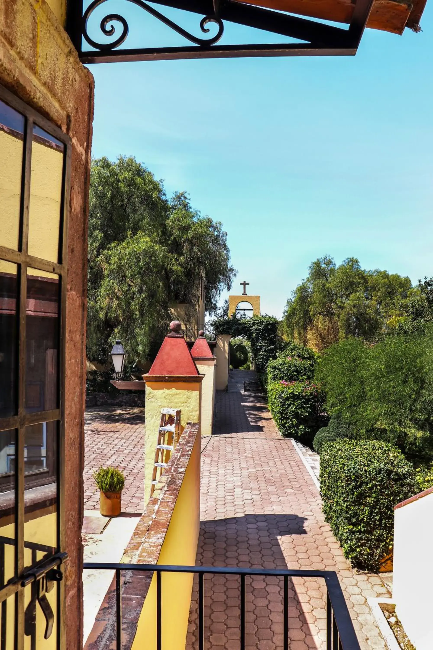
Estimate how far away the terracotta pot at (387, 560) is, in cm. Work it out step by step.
Endpoints: (390, 548), (390, 572)
Actual size ≈ 32.1 cm
Size in pixels = 572 - 548 = 24 px
Focal length ≈ 440 px
Depth = focal length * actual size / size in pixels = 440 * 32.1 / 24 = 588.5 cm
